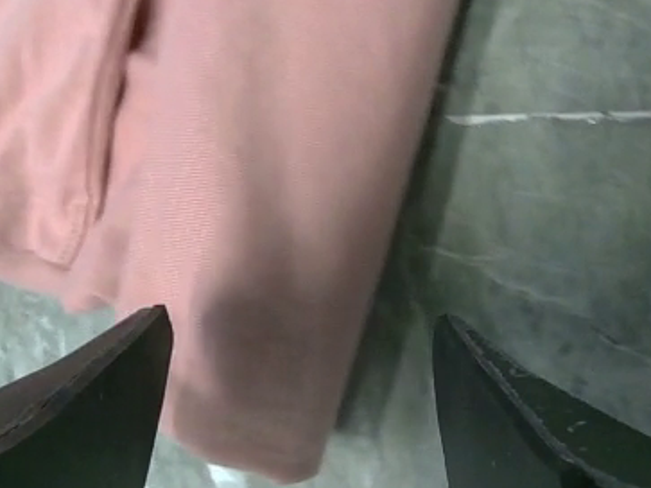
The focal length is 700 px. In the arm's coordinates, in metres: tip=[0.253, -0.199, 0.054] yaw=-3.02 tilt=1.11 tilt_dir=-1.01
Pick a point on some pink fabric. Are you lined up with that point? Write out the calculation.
Pink fabric: pixel (173, 31)
Spot straight below the gripper: (365, 327)
Error right in the image ≈ -0.041 m
Error up in the image ≈ 0.075 m
Image right, in the arm's axes = (cos(yaw), sin(yaw)) = (cos(-3.02), sin(-3.02)) = (-0.993, -0.121)
Image up, in the arm's axes = (-sin(yaw), cos(yaw)) = (0.121, -0.993)
Move = error right × image right + error up × image up = -0.041 × (-0.993, -0.121) + 0.075 × (0.121, -0.993) = (0.050, -0.070) m
Target = tip + move = (0.253, -0.199) + (0.050, -0.070) = (0.303, -0.269) m
Distance to move = √(0.050² + (-0.070)²) = 0.086 m
Lined up (within 0.02 m)? 0.086 ≥ 0.02, so no
